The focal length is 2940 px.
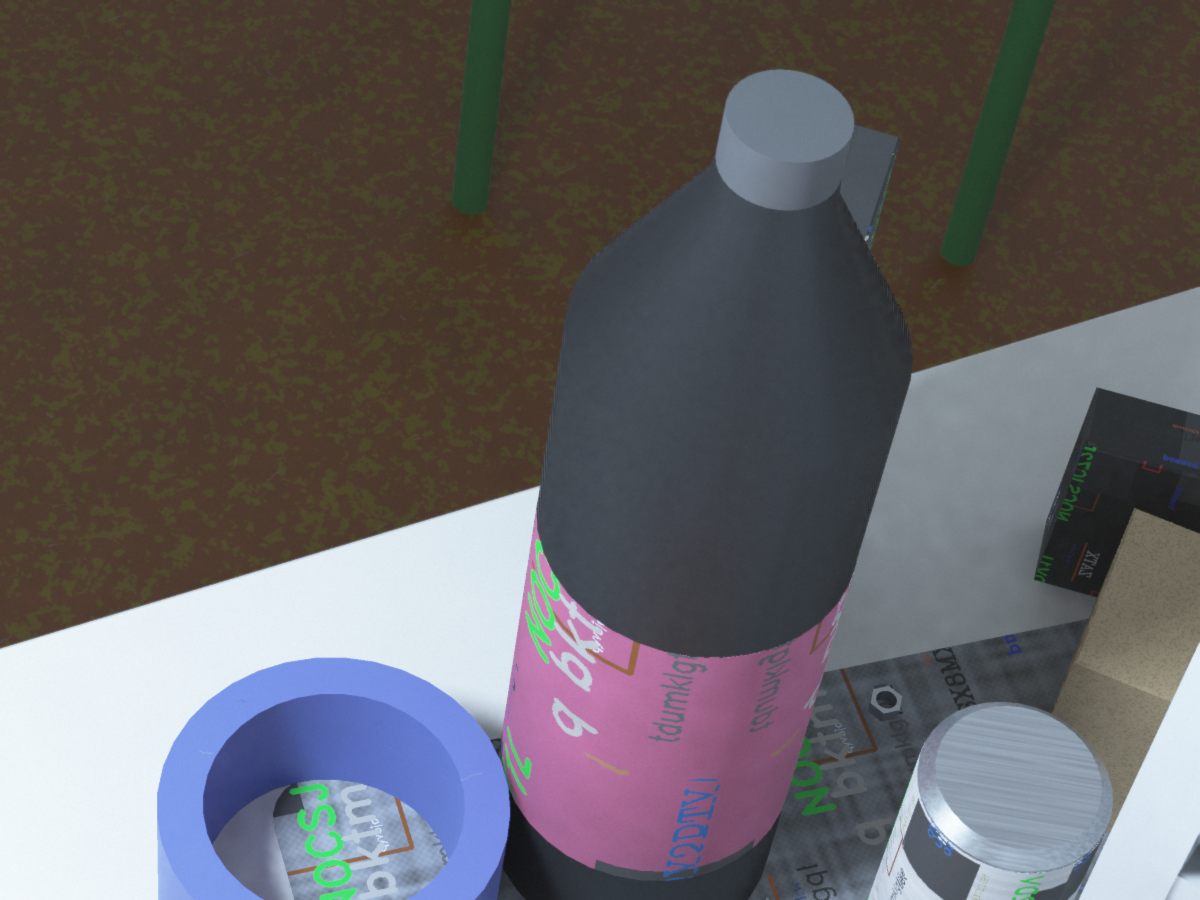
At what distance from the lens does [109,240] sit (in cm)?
218.5

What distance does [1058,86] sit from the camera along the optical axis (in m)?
2.402

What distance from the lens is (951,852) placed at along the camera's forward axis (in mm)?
774

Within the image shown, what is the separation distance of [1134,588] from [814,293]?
0.813 ft

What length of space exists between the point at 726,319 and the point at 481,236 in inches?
60.83

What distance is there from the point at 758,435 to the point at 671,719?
117 millimetres

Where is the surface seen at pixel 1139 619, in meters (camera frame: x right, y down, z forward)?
(0.164, 0.052, 0.892)

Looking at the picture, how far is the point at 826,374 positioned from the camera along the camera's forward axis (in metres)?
0.704

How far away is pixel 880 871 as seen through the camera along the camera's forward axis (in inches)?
32.51

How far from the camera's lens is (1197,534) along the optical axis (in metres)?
0.915

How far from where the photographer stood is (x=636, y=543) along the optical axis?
740 mm

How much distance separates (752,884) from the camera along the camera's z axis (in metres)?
0.897

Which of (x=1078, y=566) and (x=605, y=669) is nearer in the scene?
(x=605, y=669)

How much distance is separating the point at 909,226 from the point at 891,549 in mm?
1313

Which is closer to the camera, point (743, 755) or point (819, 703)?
point (743, 755)

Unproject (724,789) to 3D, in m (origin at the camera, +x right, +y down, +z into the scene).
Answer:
(0.035, 0.095, 0.825)

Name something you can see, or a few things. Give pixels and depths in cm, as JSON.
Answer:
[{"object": "bottle", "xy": [700, 515], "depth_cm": 72.2}]

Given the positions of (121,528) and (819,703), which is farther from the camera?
(121,528)
